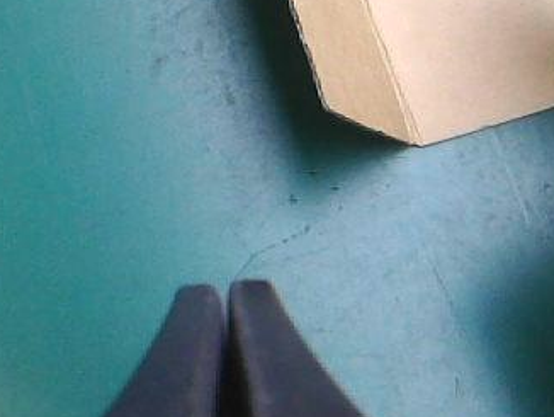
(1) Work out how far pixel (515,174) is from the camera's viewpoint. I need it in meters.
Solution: 0.332 m
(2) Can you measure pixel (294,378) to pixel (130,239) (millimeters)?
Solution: 240 mm
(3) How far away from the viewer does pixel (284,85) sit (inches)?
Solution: 13.3 in
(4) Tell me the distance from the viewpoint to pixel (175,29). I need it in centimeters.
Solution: 34.1 cm
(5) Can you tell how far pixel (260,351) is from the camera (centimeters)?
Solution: 9.7 cm
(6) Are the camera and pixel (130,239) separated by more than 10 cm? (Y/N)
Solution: Y
